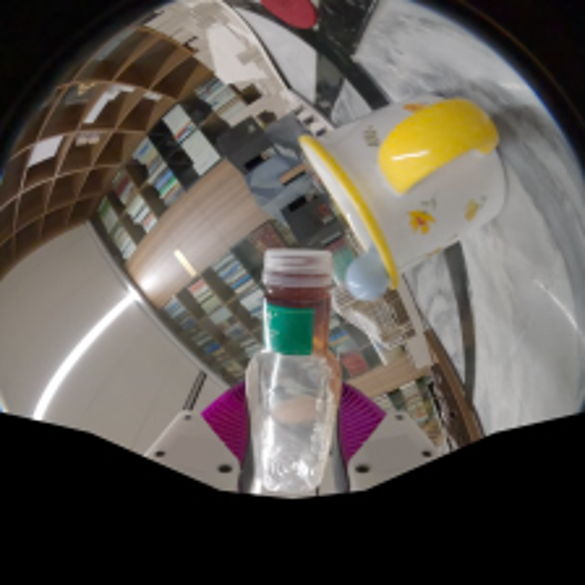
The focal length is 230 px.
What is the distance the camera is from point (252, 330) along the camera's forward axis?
8.652 ft

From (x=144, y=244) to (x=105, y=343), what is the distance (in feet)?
4.109

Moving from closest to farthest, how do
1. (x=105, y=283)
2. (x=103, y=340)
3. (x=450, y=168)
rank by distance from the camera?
1. (x=450, y=168)
2. (x=103, y=340)
3. (x=105, y=283)

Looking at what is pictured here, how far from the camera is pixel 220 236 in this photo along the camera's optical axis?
212.6 centimetres

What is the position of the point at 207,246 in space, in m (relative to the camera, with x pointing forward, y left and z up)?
(2.184, 0.867, 0.457)

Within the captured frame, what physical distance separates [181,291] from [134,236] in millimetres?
943

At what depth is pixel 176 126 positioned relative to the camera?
1592mm

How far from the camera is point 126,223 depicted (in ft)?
7.025

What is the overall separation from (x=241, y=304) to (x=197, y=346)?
99.9cm

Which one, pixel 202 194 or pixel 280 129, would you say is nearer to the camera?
pixel 280 129

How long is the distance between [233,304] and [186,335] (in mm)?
915

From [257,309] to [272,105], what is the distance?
83.03 inches

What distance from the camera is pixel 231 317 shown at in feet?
8.447

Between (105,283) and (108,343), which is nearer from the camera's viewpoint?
(108,343)

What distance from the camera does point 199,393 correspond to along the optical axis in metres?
2.698

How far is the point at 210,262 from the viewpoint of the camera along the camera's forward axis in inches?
89.22

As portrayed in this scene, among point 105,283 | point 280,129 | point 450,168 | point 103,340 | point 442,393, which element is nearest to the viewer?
point 450,168

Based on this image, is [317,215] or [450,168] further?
[317,215]

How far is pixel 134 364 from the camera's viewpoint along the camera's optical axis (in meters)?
2.091

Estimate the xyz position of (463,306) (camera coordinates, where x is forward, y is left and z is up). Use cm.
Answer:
(23.4, -22.1, -2.0)

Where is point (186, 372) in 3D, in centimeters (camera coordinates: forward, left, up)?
(272.0, 143.7, -108.8)

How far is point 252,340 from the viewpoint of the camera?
271.1 cm

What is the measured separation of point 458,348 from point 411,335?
0.364m
